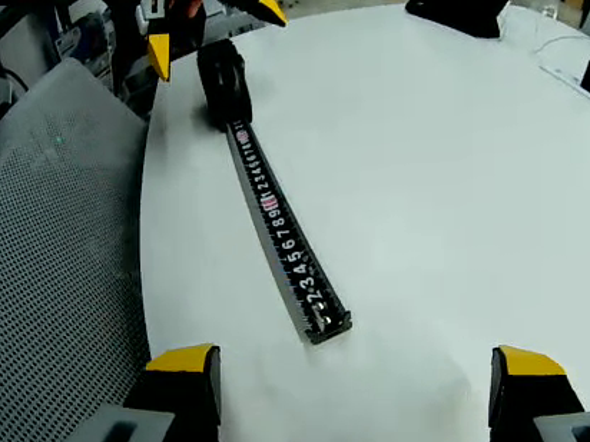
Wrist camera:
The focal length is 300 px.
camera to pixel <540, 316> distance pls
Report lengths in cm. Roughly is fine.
about 14 cm

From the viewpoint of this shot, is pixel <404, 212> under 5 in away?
no

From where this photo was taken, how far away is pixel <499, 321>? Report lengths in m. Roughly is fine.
about 0.14 m

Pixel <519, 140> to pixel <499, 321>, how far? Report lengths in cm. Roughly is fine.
about 19 cm

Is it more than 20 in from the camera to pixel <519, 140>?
no

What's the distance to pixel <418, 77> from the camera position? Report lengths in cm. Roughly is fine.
about 32 cm

